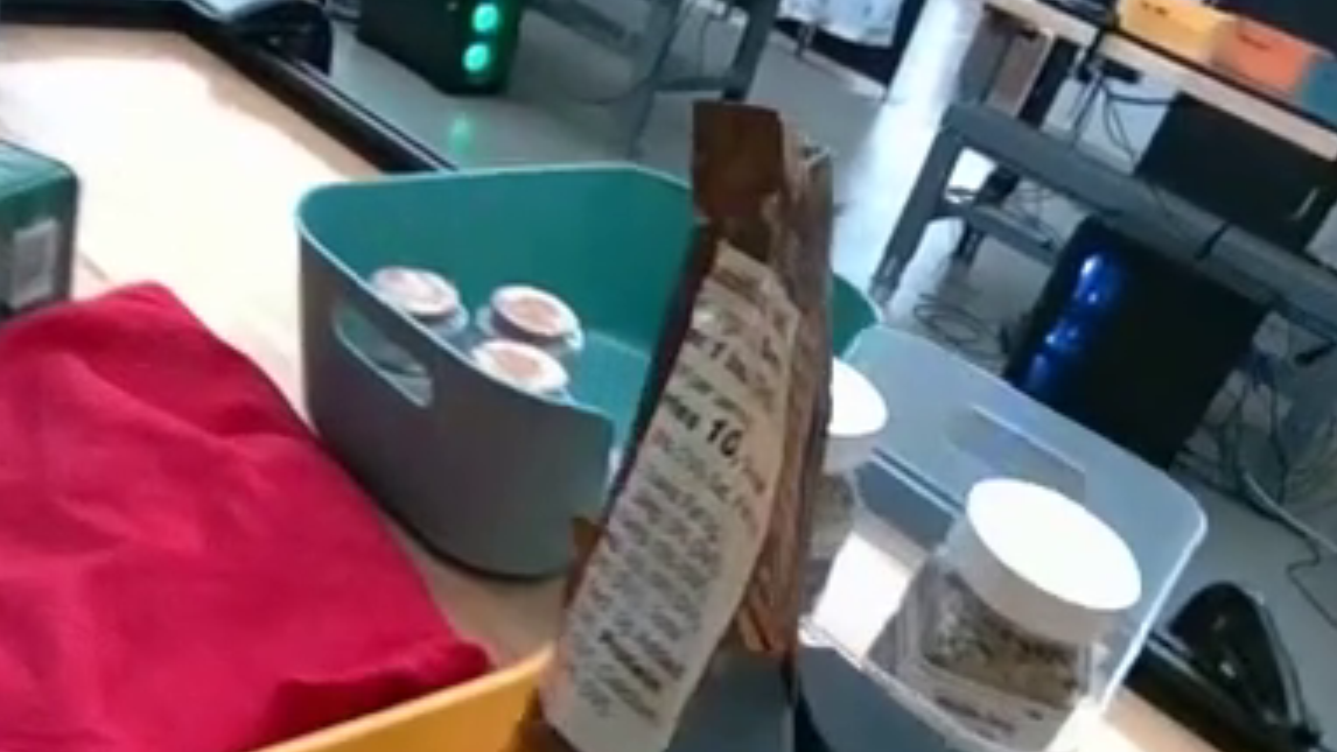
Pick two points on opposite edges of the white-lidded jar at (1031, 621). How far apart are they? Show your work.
True size ≈ 5.1 cm
Edges: (932, 557), (1105, 670)
Size in the image = sqrt((1105 - 932)^2 + (670 - 557)^2) = 207 px
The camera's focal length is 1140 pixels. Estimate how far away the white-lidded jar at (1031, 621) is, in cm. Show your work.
Depth = focal length * true size / size in the image = 1140 * 5.1 / 207 = 28.1 cm
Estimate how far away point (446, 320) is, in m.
0.391
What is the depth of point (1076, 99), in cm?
335.3
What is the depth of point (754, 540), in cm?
11.0
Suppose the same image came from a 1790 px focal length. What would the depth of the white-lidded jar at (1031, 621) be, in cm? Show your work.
Depth = focal length * true size / size in the image = 1790 * 5.1 / 207 = 44.1 cm
